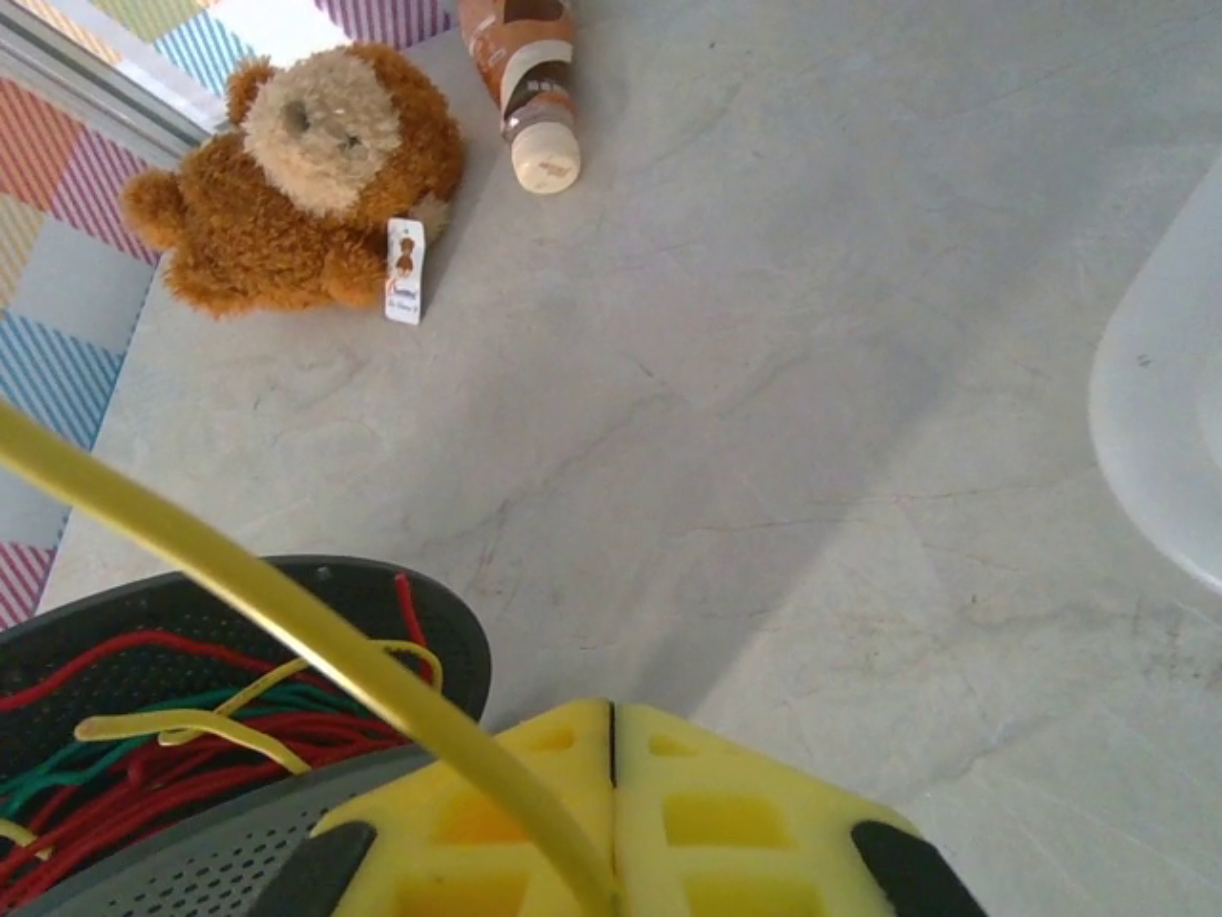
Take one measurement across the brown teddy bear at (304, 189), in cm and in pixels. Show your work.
Actual size ≈ 18.1 cm
Edge pixels: (194, 304), (418, 71)
Size in the image = √((418 − 194)² + (304 − 71)²) = 323 px
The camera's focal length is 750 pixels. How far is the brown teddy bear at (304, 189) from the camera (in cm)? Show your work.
Depth = focal length × actual size / size in the image = 750 × 18.1 / 323 = 42.0 cm
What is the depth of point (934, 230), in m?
0.264
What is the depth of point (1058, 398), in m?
0.226
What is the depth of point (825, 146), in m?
0.299
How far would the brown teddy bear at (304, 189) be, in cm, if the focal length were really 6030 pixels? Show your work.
Depth = focal length × actual size / size in the image = 6030 × 18.1 / 323 = 337.9 cm
